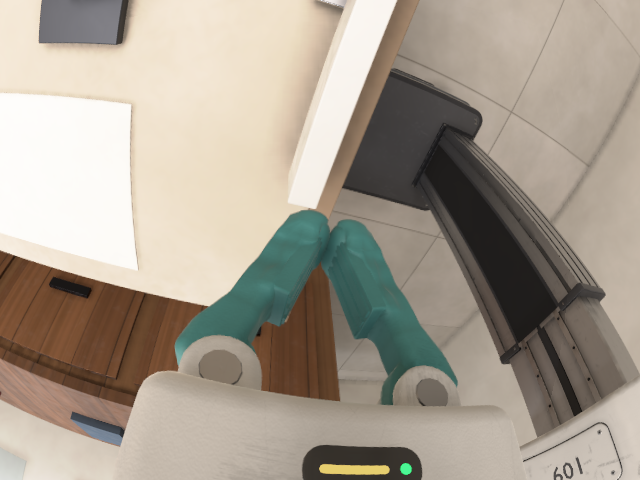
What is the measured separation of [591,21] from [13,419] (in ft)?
13.05

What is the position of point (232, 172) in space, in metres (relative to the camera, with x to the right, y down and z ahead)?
(-0.106, -0.082, 0.369)

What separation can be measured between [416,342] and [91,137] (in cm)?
41.9

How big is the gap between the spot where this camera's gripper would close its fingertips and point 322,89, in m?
0.17

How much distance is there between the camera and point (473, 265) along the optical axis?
0.66 metres

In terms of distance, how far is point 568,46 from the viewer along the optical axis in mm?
858

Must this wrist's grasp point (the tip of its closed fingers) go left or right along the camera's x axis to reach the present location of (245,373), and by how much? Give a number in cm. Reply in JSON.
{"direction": "left", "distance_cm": 1.8}

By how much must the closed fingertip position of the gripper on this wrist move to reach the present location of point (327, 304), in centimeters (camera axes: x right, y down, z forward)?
(2.9, 26.8, 117.1)

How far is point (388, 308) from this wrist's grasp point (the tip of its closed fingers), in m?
0.04

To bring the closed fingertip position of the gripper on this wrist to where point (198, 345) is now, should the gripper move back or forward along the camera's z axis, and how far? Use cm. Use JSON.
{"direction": "back", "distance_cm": 6.0}

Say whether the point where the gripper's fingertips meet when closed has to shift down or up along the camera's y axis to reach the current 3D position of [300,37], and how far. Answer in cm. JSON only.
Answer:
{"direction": "up", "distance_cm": 20.1}

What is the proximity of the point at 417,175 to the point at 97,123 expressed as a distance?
0.90 meters

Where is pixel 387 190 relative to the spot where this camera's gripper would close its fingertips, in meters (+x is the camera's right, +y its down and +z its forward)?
(0.221, -0.162, 0.901)

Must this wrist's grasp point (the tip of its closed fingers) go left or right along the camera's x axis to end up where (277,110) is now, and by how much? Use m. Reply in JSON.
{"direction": "left", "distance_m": 0.048}

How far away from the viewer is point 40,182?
0.34m

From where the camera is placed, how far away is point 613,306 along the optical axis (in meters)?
1.00

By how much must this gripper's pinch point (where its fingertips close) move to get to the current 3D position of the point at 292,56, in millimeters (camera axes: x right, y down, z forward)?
(-30, -185, 162)

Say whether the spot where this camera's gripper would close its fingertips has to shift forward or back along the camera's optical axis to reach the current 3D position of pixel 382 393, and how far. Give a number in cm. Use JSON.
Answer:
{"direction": "back", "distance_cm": 4.5}

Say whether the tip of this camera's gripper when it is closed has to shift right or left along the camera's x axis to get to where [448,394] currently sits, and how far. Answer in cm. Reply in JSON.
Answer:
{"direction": "right", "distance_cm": 3.0}

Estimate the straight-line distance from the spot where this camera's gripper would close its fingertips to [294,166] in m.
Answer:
0.20
